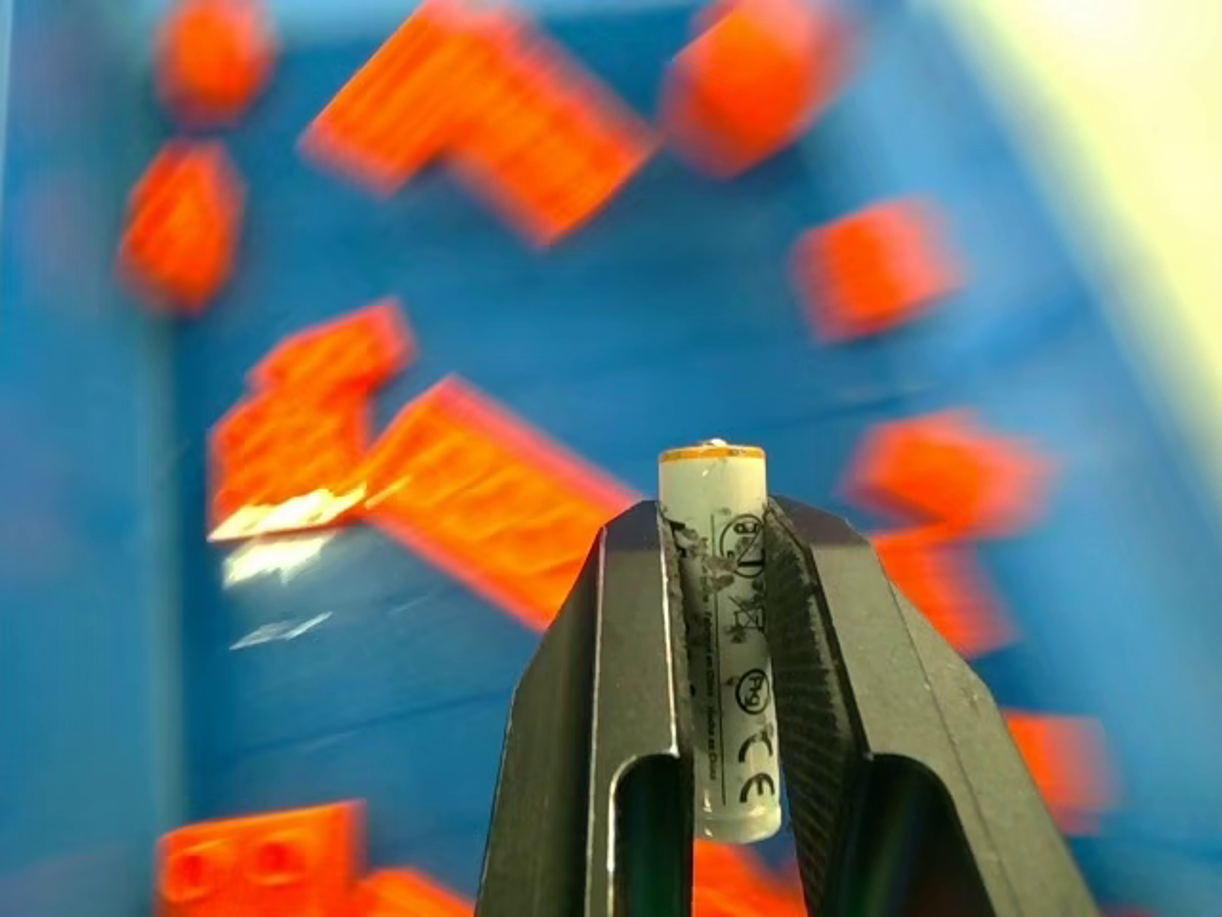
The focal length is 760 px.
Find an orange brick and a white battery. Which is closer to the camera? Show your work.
Orange brick: at (485, 497), depth ≈ 16.9 cm
White battery: at (711, 482), depth ≈ 9.5 cm
Depths: 9.5 < 16.9
Answer: white battery
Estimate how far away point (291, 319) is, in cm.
18.6
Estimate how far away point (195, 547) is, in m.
0.166
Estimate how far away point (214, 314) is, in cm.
18.5
